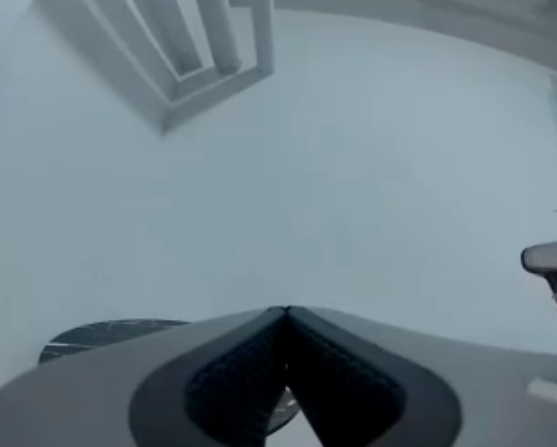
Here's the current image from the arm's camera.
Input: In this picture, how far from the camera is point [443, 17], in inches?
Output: Roughly 60.3 in
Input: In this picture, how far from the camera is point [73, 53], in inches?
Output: Roughly 23.9 in
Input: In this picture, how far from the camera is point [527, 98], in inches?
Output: Roughly 49.7 in
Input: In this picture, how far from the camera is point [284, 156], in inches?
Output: Roughly 50.1 in
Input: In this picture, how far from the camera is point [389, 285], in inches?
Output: Roughly 47.0 in
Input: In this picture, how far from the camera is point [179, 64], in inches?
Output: Roughly 51.0 in
